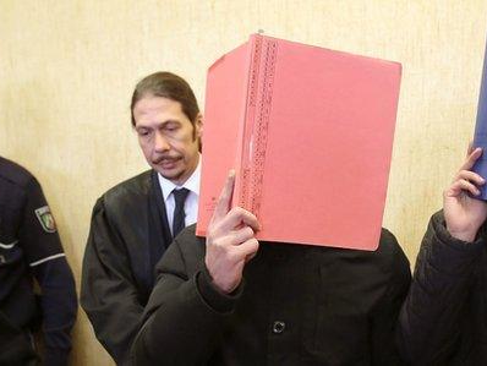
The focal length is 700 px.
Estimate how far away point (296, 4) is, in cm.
180.6
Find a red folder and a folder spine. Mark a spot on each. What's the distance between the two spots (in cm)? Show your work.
Red folder: at (300, 140), depth ≈ 101.2 cm
Folder spine: at (257, 121), depth ≈ 97.4 cm
Offset across the image ≈ 6.5 cm
Depth offset = 101.2 - 97.4 = 3.8 cm
Total distance = √(offset across the image² + depth offset²) = √(6.5² + 3.8²) = 7.5 cm
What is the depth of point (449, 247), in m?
1.075
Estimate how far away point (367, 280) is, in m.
1.163
